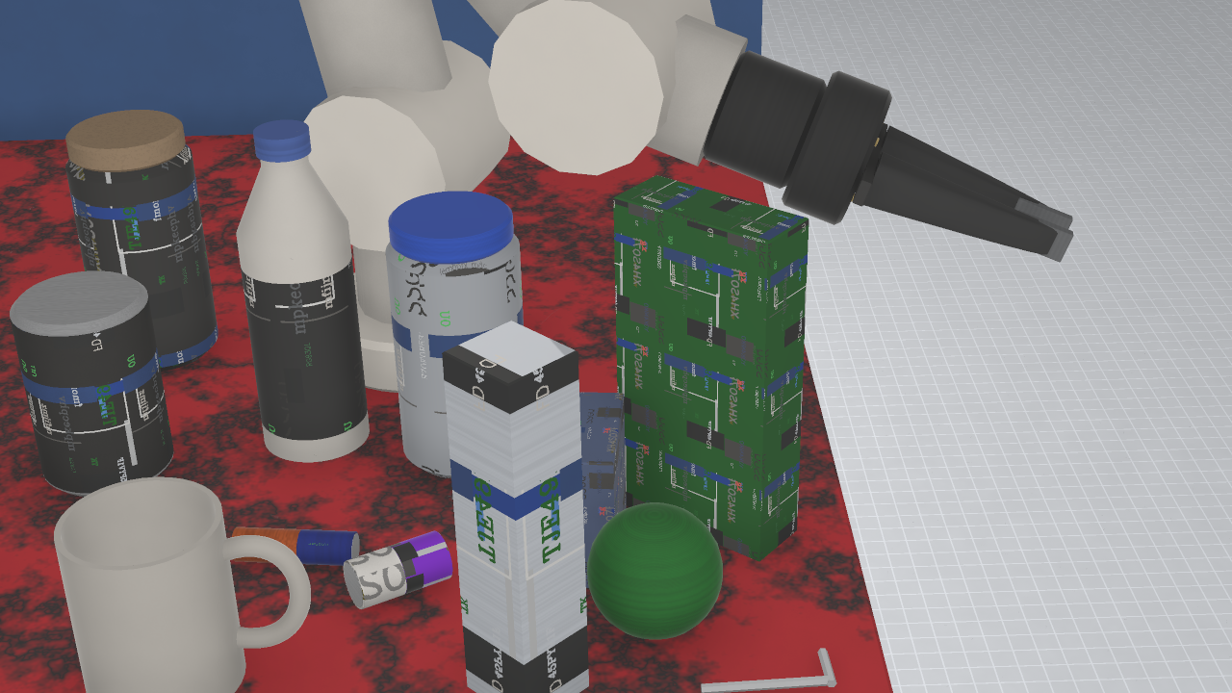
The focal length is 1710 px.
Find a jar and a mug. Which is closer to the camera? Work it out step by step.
Jar: pixel (145, 221), depth ≈ 104.2 cm
Mug: pixel (167, 599), depth ≈ 76.6 cm
Comparison: 76.6 < 104.2
Closer to the camera: mug
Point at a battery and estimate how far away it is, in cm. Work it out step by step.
Position in the image: (397, 570)
Opposite edges: (390, 546), (406, 593)
Apparent span = sqrt((406 - 390)^2 + (593 - 546)^2) = 50 px
Real span ≈ 2.5 cm
Depth = focal length * real span / apparent span = 1710 * 2.5 / 50 = 85.5 cm
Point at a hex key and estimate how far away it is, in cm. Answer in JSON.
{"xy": [778, 682], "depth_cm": 81.0}
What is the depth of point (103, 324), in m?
0.922
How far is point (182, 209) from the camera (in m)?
1.056
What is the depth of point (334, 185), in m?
1.018
